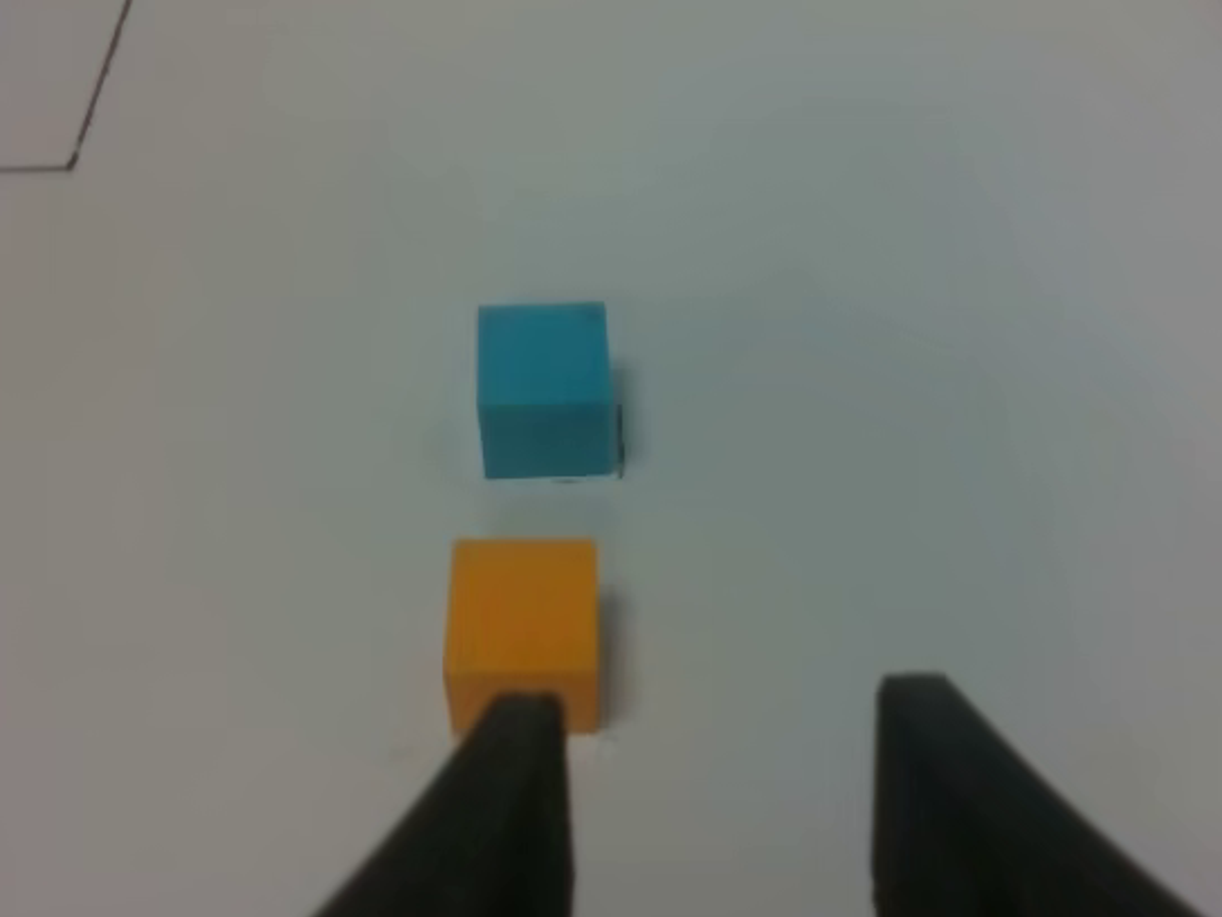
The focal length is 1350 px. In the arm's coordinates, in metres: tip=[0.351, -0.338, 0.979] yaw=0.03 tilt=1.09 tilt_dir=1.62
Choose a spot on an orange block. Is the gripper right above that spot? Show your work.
Orange block: pixel (526, 632)
Spot straight below the gripper: below the picture
Gap right in the picture ≈ -0.043 m
Gap up in the picture ≈ 0.130 m
Picture right, in the arm's axes = (cos(yaw), sin(yaw)) = (cos(0.03), sin(0.03)) = (1.000, 0.030)
Picture up, in the arm's axes = (-sin(yaw), cos(yaw)) = (-0.030, 1.000)
Move = gap right × picture right + gap up × picture up = -0.043 × (1.000, 0.030) + 0.130 × (-0.030, 1.000) = (-0.047, 0.129) m
Goal = tip + move = (0.351, -0.338) + (-0.047, 0.129) = (0.304, -0.209) m
Length of the move = √((-0.047)² + 0.129²) = 0.137 m
Lined up (within 0.02 m)? 0.137 ≥ 0.02, so no
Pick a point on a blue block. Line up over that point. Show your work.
Blue block: pixel (544, 387)
Spot straight below the gripper: below the picture
Gap right in the picture ≈ -0.043 m
Gap up in the picture ≈ 0.211 m
Picture right, in the arm's axes = (cos(yaw), sin(yaw)) = (cos(0.03), sin(0.03)) = (1.000, 0.030)
Picture up, in the arm's axes = (-sin(yaw), cos(yaw)) = (-0.030, 1.000)
Move = gap right × picture right + gap up × picture up = -0.043 × (1.000, 0.030) + 0.211 × (-0.030, 1.000) = (-0.049, 0.210) m
Goal = tip + move = (0.351, -0.338) + (-0.049, 0.210) = (0.302, -0.128) m
Length of the move = √((-0.049)² + 0.210²) = 0.216 m
Lined up already (within 0.02 m)? 0.216 ≥ 0.02, so no
